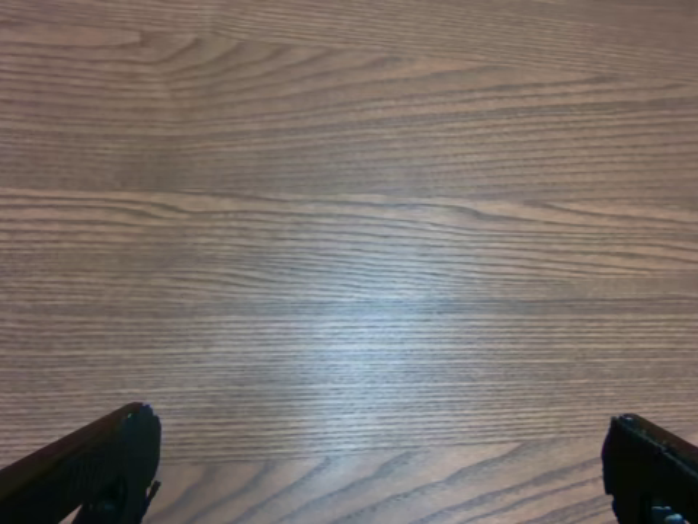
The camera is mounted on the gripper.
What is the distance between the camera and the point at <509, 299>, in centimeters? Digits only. 31.1
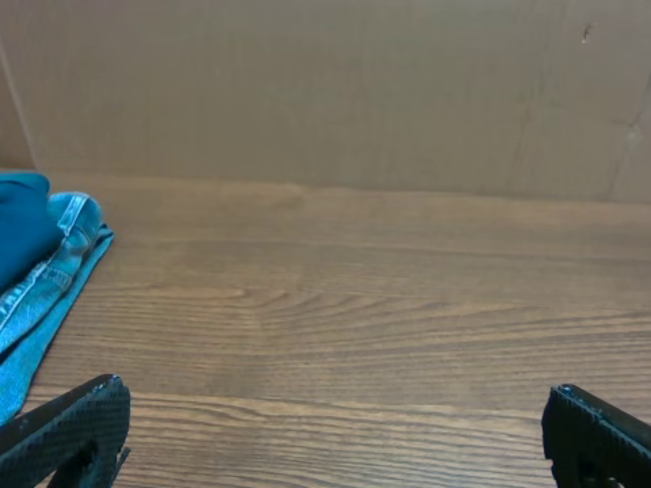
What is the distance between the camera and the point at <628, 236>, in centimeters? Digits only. 52.0
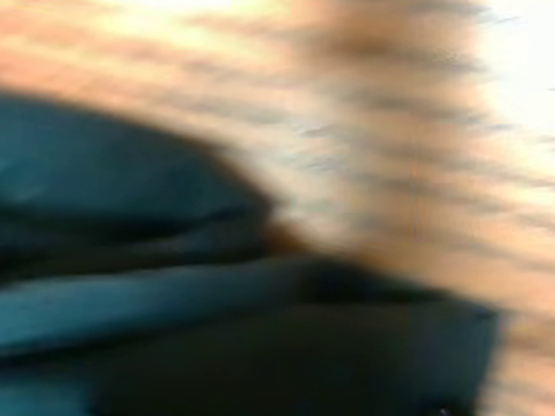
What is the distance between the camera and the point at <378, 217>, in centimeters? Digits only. 10.9
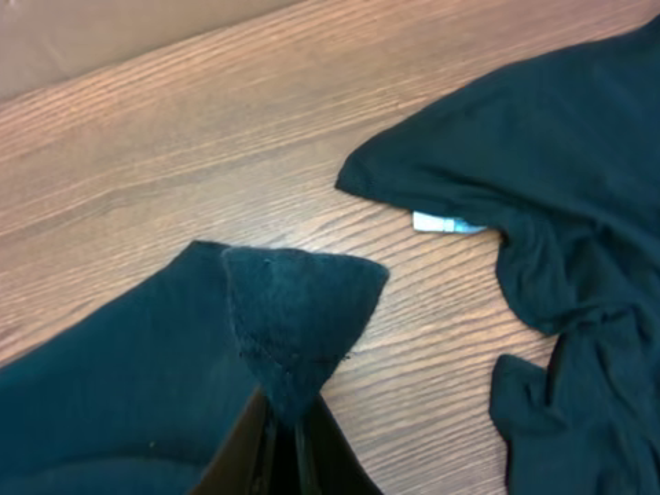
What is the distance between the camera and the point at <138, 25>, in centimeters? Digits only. 44.6
